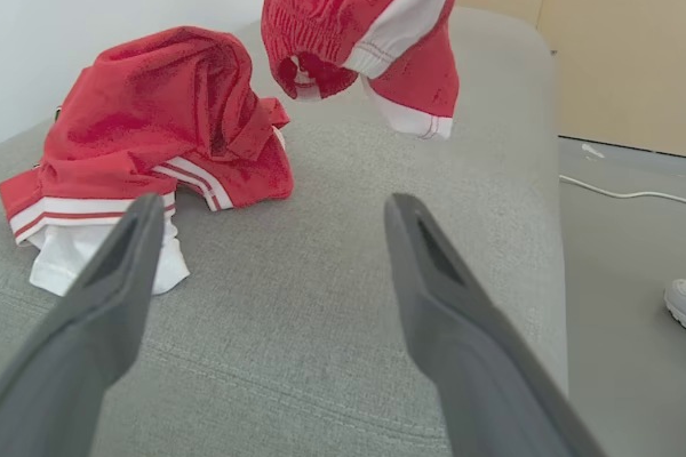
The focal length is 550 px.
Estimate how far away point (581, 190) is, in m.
1.237
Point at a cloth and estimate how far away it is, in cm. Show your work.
Pixel: (164, 127)
Edge pixels: (39, 248), (250, 80)
Apparent size = √((250 - 39)² + (248 - 80)²) = 270 px
Real size ≈ 19.0 cm
Distance from the camera = focal length × real size / apparent size = 550 × 19.0 / 270 = 38.7 cm
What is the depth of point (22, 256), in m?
0.398
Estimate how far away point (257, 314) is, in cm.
35.6
